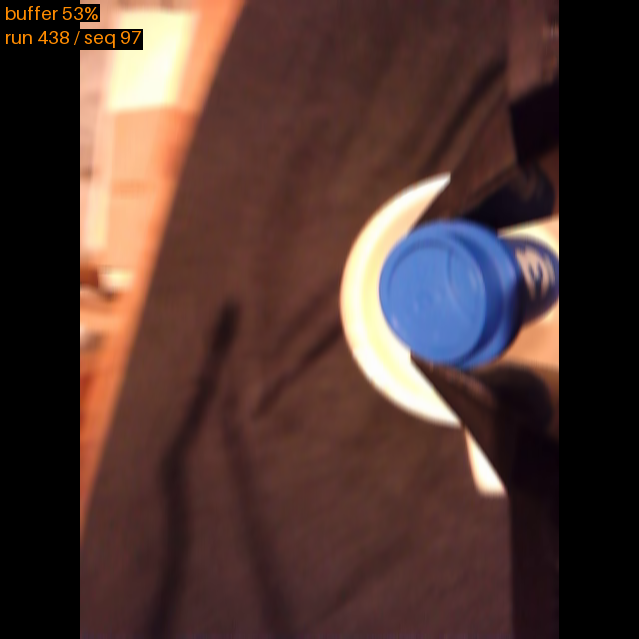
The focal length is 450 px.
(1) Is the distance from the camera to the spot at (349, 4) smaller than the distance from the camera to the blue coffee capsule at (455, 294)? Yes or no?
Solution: No
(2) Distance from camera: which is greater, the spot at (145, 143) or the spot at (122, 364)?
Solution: The spot at (145, 143)
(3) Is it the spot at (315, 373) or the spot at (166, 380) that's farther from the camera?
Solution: The spot at (166, 380)
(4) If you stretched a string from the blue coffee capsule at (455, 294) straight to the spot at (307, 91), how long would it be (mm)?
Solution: Approximately 218 millimetres
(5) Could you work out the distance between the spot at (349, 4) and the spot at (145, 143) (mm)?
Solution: Approximately 360 millimetres
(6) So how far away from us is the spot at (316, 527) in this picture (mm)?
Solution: Approximately 246 millimetres
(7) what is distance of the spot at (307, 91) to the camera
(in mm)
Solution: Approximately 260 millimetres
